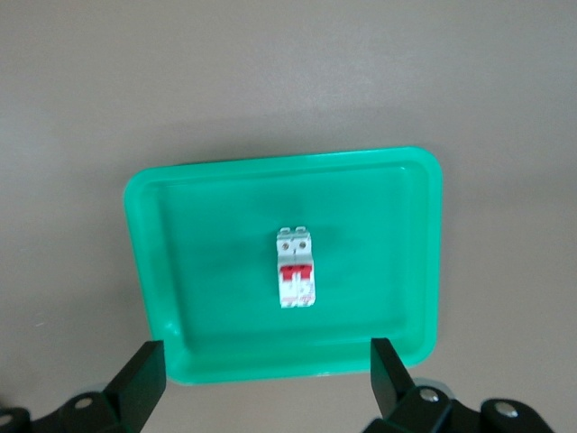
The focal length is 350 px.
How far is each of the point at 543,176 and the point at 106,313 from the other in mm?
532

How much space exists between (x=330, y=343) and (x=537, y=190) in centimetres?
30.1

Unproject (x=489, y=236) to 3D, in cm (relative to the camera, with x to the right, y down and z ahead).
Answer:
(23.2, 2.2, 40.4)

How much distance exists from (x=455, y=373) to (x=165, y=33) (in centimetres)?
52.8

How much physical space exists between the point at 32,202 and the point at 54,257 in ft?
0.22

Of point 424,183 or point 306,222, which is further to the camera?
point 306,222

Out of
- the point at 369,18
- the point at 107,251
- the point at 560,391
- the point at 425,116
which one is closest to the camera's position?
the point at 369,18

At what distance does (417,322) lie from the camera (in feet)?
1.38

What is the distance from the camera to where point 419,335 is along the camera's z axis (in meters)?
0.42

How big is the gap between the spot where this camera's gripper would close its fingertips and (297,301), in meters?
0.19

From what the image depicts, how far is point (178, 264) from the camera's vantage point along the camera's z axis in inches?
16.00

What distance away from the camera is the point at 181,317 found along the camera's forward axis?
42.5cm

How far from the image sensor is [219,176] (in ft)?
1.19

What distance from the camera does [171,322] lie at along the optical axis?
418mm

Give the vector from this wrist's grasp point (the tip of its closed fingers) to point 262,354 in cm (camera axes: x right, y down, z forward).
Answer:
(-2.4, 11.1, 27.1)

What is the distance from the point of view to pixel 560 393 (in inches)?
18.43

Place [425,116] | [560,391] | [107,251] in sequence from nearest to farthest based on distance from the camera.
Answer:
[425,116], [107,251], [560,391]

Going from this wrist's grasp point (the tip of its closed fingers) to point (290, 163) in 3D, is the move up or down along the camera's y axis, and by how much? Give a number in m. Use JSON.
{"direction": "up", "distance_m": 0.115}

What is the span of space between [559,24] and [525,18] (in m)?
0.04

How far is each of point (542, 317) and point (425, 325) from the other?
0.521ft

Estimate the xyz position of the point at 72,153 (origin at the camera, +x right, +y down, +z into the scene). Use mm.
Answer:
(-233, -69, 370)

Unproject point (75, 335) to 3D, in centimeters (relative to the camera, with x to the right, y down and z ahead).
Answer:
(-26.7, 14.5, 42.9)

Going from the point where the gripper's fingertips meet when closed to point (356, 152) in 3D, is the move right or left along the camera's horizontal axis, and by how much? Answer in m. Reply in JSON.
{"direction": "right", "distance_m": 0.078}

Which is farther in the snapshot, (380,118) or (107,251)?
(107,251)

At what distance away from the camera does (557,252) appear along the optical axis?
41.1 centimetres

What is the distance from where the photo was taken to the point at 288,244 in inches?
14.27
